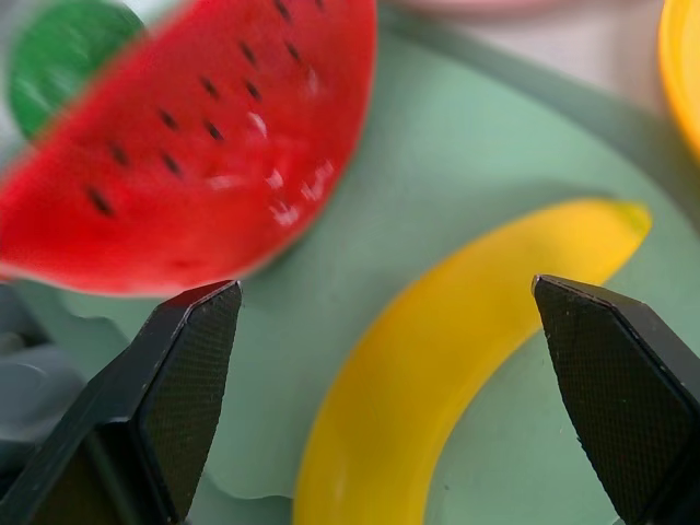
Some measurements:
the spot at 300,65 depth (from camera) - 5.9 inches
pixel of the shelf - no shelf visible
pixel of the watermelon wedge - 209,143
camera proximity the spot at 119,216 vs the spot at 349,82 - the spot at 119,216
